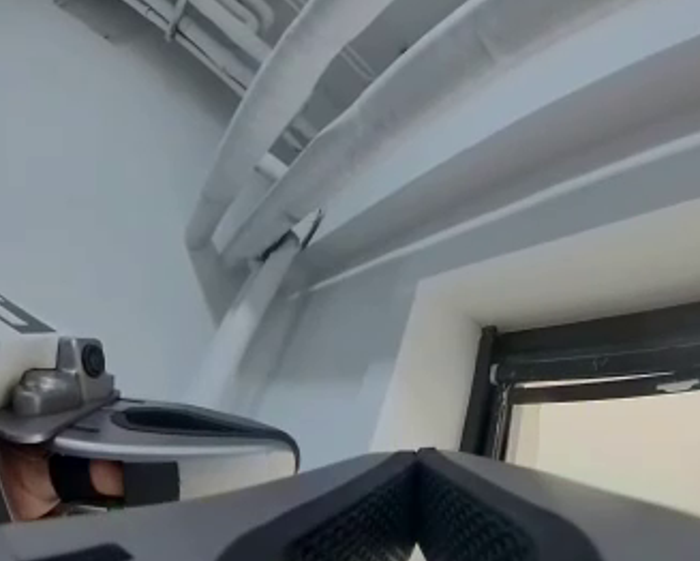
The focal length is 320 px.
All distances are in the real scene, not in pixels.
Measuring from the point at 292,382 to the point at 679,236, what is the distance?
1095 millimetres

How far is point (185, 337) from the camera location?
56.11 inches

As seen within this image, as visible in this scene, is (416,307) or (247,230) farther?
(247,230)

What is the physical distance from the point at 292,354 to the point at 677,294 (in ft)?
3.846

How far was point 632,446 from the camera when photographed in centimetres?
43.8

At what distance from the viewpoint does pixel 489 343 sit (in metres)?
0.796

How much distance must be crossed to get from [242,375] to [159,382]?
425mm

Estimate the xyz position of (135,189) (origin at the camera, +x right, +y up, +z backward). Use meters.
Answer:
(-1.025, 0.430, -1.422)

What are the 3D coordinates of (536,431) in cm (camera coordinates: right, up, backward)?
(43.4, -36.3, -64.1)

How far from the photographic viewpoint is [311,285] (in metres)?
1.434

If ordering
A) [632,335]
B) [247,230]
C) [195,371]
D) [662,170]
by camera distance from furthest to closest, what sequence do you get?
[195,371], [247,230], [632,335], [662,170]

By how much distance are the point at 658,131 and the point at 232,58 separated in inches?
70.00

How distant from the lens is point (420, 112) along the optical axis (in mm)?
567

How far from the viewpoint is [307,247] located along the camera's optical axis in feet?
4.227

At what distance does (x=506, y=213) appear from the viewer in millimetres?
644

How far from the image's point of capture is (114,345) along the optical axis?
4.080 feet

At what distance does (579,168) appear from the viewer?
1.743ft

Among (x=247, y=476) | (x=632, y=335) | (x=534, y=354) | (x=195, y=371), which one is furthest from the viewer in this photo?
(x=195, y=371)

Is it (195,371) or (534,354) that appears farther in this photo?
(195,371)

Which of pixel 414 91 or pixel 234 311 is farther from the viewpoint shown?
pixel 234 311

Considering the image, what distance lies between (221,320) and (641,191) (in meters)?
1.624

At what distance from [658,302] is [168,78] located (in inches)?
91.29

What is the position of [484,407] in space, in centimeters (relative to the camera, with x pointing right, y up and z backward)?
(32.8, -31.9, -72.0)
